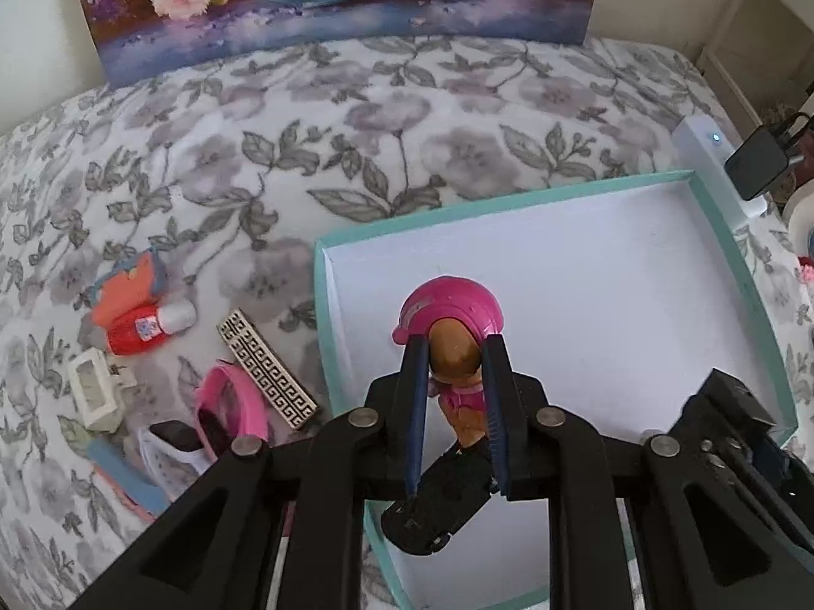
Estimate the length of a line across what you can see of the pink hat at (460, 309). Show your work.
Physical size ~ 3.6 cm
Edge pixels: (401, 311), (500, 308)
Apparent size = sqrt((500 - 401)**2 + (311 - 308)**2) = 99 px
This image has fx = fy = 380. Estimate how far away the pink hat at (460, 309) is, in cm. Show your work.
Depth = focal length * physical size / apparent size = 380 * 3.6 / 99 = 13.8 cm
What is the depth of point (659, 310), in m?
0.234
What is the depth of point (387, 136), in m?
0.283
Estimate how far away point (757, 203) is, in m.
0.261
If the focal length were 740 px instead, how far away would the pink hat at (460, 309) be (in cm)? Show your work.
Depth = focal length * physical size / apparent size = 740 * 3.6 / 99 = 26.9 cm
